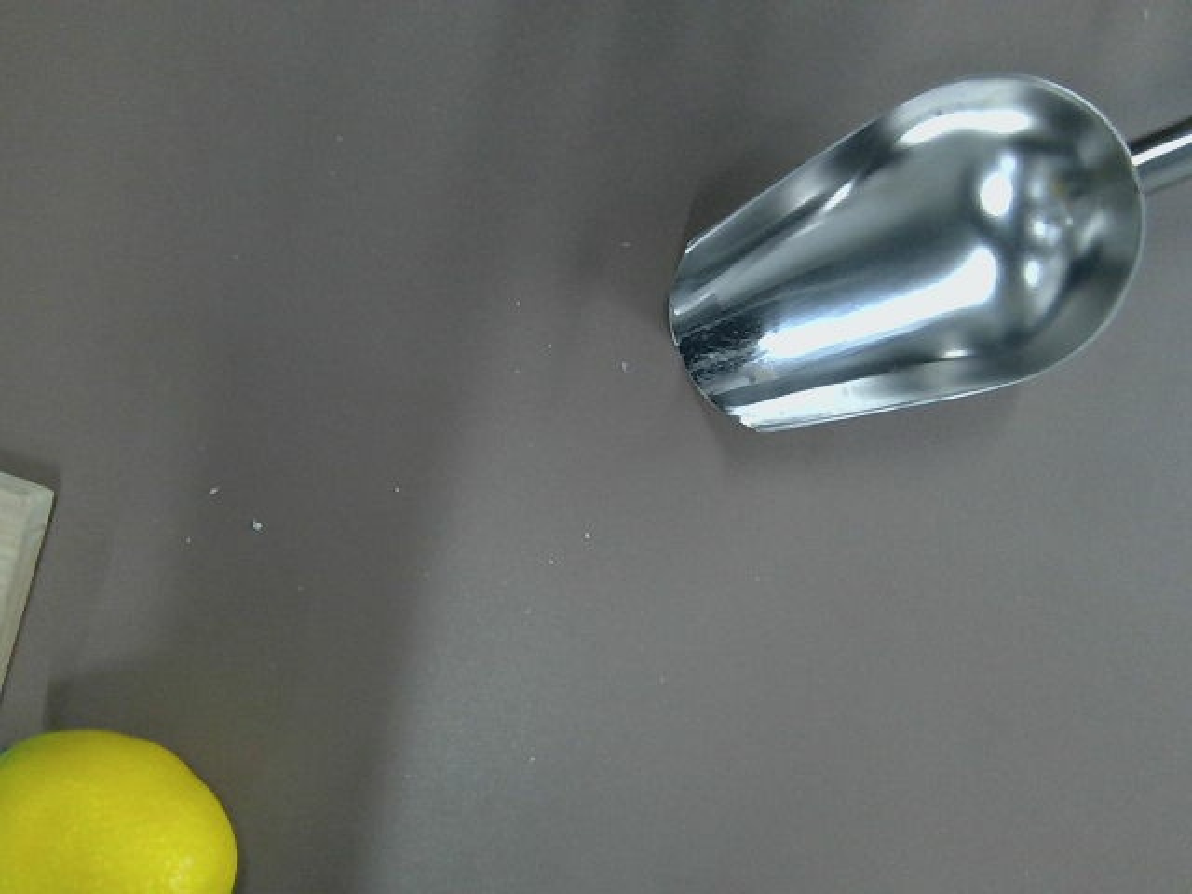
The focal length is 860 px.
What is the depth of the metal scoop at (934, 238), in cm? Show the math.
Real size ≈ 9.7 cm
Edges: (870, 121), (1014, 382)
Size in the image = sqrt((1014 - 870)^2 + (382 - 121)^2) = 298 px
Depth = focal length * real size / size in the image = 860 * 9.7 / 298 = 28.0 cm
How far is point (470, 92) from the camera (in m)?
0.294
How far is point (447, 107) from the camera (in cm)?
29.4
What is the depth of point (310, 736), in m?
0.314
